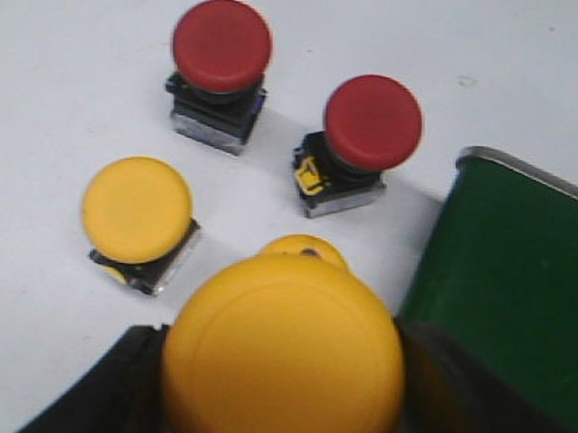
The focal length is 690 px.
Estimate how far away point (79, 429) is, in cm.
8.4
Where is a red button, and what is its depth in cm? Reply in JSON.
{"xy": [222, 38], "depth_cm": 26.1}
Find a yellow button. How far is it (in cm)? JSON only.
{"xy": [138, 201], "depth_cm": 24.0}
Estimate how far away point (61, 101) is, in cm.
32.7
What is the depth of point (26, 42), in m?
0.333
